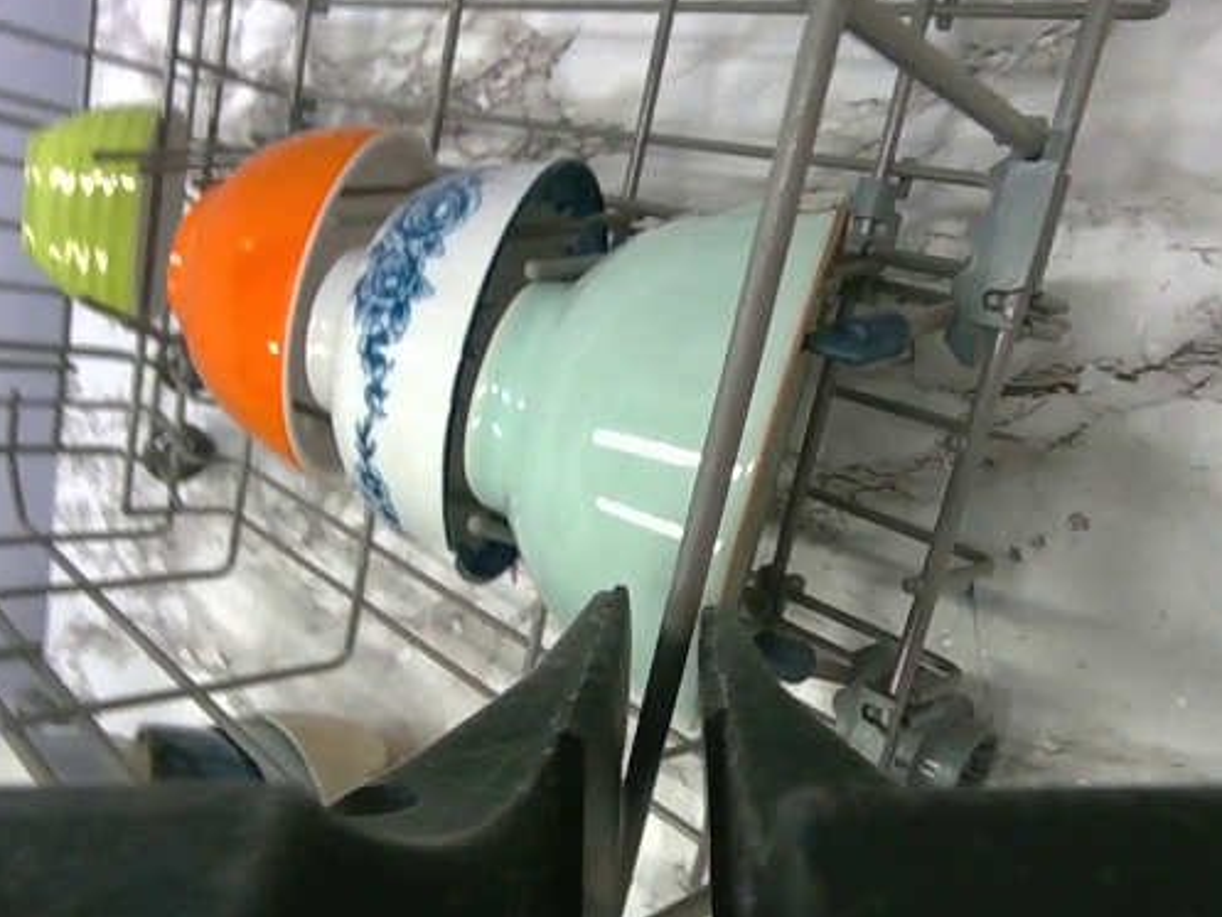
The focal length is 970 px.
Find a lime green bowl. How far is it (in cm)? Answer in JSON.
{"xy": [89, 190], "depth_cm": 40.2}
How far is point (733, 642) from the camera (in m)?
0.122
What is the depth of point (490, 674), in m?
0.403
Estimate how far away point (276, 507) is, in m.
0.511
